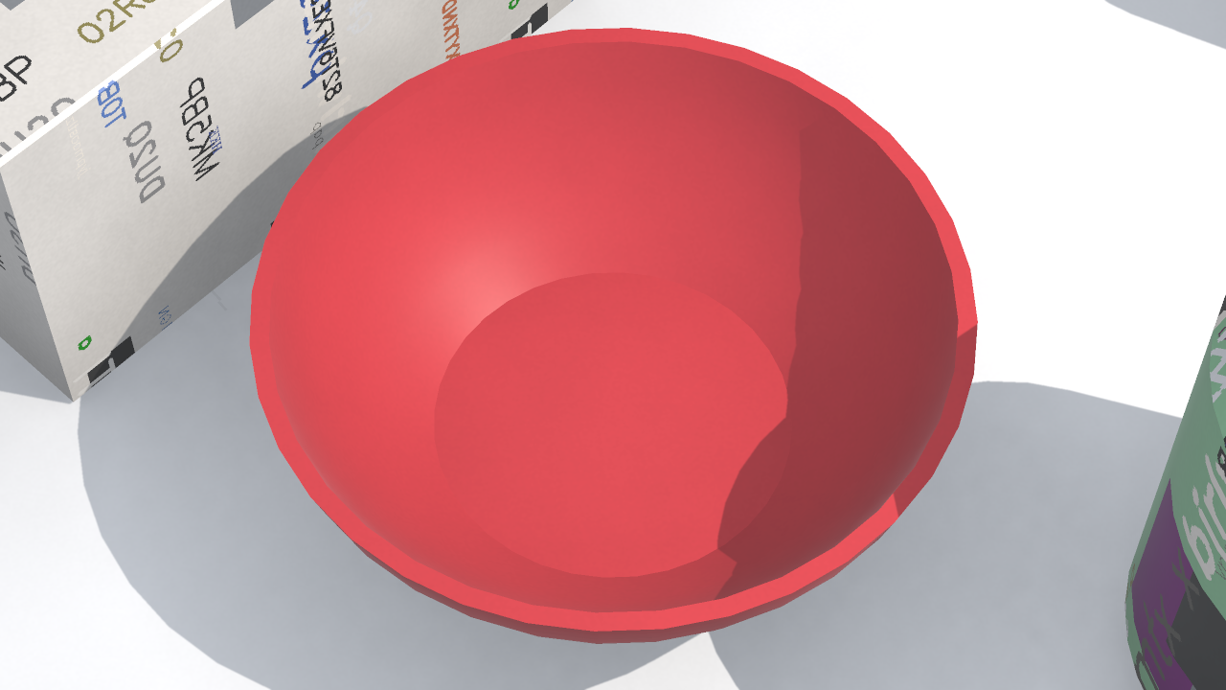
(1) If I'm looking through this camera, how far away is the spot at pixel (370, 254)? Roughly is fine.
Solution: Around 0.43 m.
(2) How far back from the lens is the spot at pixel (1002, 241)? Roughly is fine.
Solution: It's about 0.46 m away.
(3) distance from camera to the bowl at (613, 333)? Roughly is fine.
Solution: It's roughly 0.44 m from the lens.
